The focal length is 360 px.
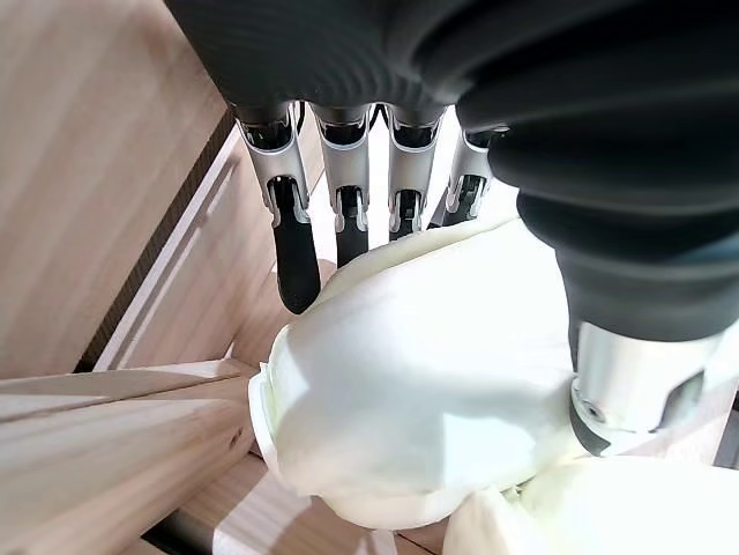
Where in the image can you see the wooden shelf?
[104,231]

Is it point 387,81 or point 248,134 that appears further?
point 248,134

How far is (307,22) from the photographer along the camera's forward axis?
0.05 m

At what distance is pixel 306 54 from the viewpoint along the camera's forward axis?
6.0cm

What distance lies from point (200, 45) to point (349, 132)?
6.5cm

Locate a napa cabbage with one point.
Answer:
(416, 369)

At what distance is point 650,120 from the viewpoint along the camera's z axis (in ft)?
0.11

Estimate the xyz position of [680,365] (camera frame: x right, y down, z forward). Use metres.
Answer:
(0.042, 0.009, 0.050)

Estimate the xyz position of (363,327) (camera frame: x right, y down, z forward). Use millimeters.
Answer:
(-3, 7, 88)

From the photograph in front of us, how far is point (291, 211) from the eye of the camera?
0.13 meters

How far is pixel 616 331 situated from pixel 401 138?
9.4 centimetres

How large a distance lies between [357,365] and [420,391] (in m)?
0.01

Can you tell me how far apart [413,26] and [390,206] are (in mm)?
100

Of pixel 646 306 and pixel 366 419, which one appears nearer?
pixel 646 306

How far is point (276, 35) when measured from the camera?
0.06 meters

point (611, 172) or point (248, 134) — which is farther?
point (248, 134)

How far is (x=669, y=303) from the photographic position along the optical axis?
0.04m

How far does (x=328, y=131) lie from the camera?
123 mm

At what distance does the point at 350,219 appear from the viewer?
0.488 ft
